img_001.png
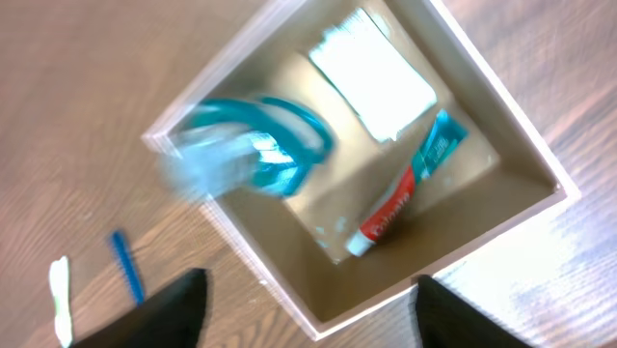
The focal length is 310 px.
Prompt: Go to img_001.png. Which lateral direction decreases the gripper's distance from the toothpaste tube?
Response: right

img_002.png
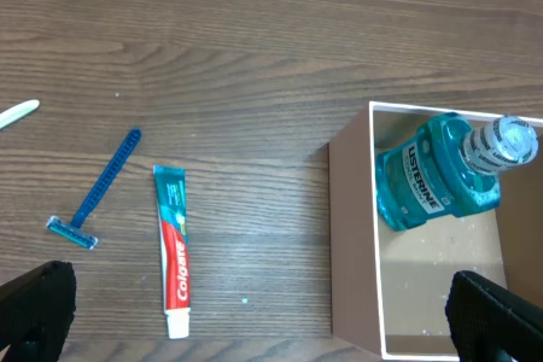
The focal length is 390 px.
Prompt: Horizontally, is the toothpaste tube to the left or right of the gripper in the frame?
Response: left

